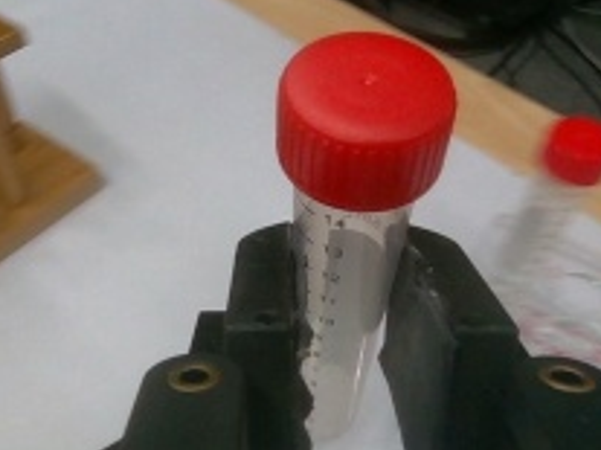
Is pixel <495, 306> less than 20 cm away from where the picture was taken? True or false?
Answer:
true
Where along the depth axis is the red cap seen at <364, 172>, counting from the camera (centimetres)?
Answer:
6.9 cm
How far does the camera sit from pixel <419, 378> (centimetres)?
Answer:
8.4 cm
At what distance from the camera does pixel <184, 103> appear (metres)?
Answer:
0.402 m
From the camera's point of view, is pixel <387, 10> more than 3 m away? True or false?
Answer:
false
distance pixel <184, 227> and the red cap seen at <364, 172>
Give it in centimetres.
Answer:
26.9 cm
